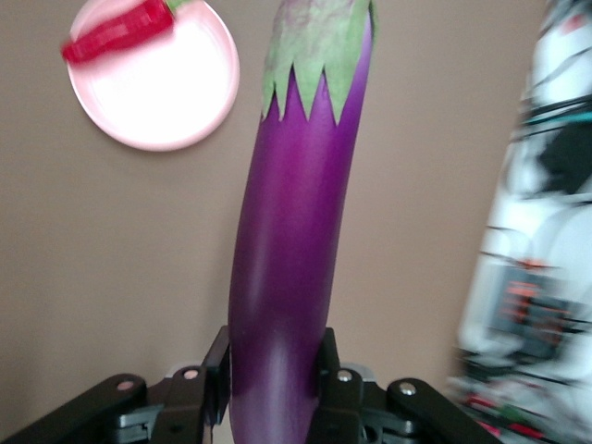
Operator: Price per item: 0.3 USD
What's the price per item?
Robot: The price is 0.3 USD per item.
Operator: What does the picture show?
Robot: A black gripper is around a purple eggplant above a brown surface, with a red chili pepper on a pink plate and blurry cables and equipment off to the side.
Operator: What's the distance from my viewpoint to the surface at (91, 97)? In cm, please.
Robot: 43.3 centimeters
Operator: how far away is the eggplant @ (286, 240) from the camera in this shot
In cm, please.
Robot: 11.8 centimeters
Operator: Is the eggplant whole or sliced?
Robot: The eggplant looks whole, though its lower end is out of view.
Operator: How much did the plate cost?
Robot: I can't tell the plate's price from the photo.
